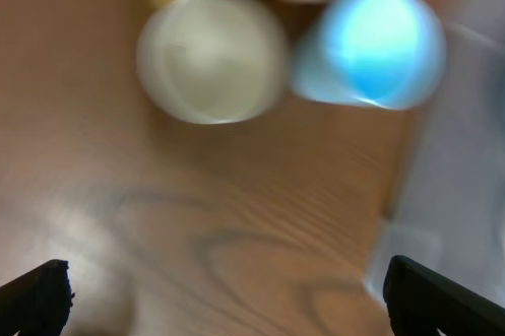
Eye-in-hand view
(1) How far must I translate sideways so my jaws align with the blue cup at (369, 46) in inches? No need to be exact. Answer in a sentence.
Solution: With respect to the gripper tips, the lateral displacement of the blue cup at (369, 46) is 4 inches to the right.
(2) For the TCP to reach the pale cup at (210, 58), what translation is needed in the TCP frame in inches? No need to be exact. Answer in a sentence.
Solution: From the current fingertip position, the pale cup at (210, 58) is reached by moving 0 inches to the left, 1 inch up and 8 inches forward.
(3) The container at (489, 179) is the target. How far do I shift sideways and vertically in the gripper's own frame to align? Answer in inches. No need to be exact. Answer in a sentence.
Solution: The in-plane displacement from the gripper axis to the container at (489, 179) amounts to 11 inches to the right and 4 inches down.
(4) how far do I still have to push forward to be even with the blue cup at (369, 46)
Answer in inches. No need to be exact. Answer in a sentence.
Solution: The approach-axis offset between the TCP and the blue cup at (369, 46) is 6 inches.
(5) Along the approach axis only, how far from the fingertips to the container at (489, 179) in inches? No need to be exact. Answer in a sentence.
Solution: In the gripper's forward direction, the gap from the tips to the container at (489, 179) measures 9 inches.
